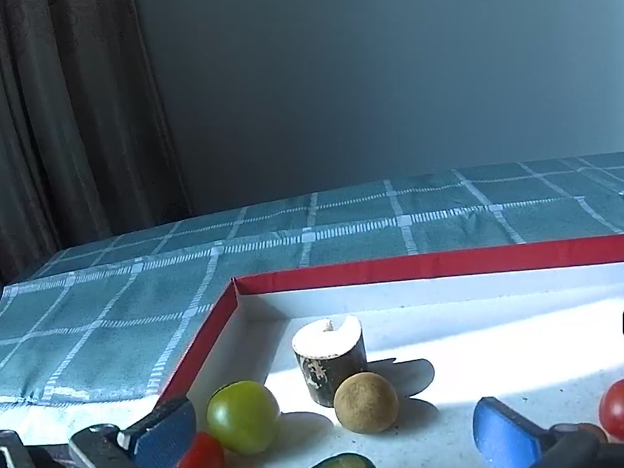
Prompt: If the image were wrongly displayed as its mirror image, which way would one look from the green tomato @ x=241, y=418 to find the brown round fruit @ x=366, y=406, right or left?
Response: left

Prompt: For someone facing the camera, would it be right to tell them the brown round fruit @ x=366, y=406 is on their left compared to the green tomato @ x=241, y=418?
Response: yes

